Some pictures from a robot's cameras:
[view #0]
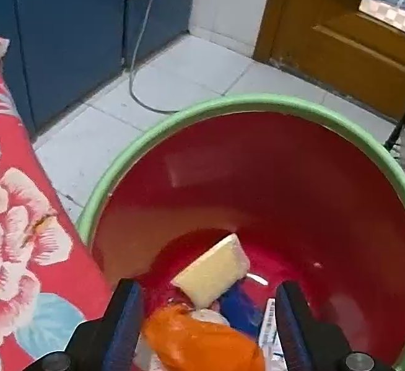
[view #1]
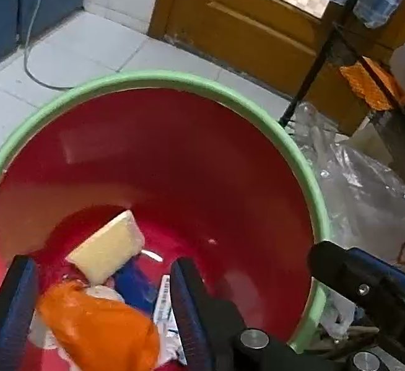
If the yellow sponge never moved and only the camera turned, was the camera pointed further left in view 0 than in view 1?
yes
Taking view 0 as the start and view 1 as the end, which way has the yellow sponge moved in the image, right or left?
left
